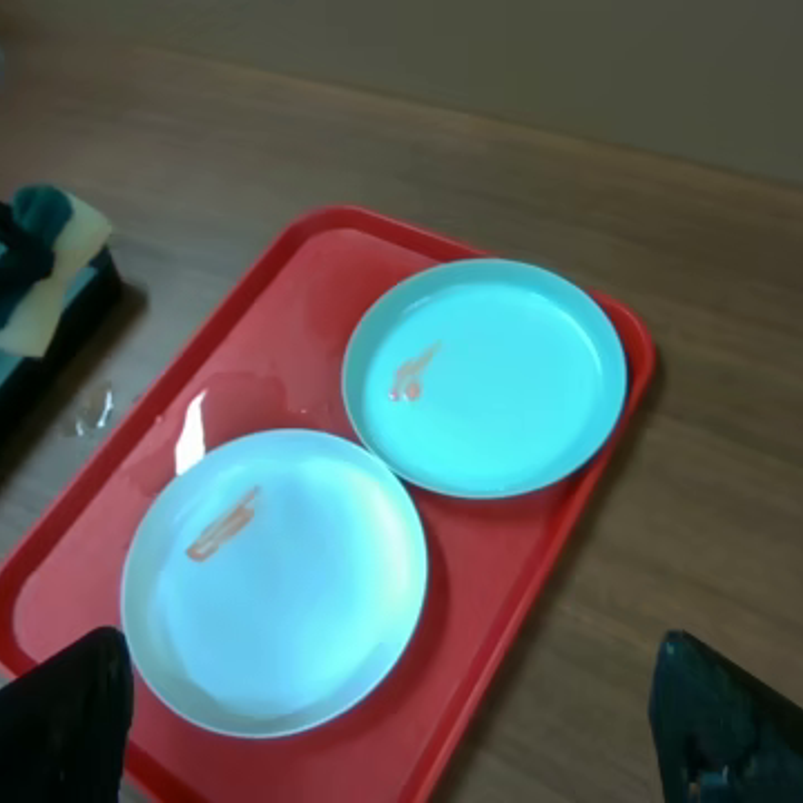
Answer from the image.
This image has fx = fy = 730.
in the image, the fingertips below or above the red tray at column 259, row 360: below
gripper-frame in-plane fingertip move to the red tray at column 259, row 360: 98 mm to the left; 123 mm down
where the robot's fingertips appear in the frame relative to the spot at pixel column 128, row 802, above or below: above
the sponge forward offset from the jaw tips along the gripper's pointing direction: 284 mm
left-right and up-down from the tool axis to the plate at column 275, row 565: 72 mm to the left; 206 mm down
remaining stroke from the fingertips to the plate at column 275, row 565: 289 mm
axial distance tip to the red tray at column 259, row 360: 420 mm
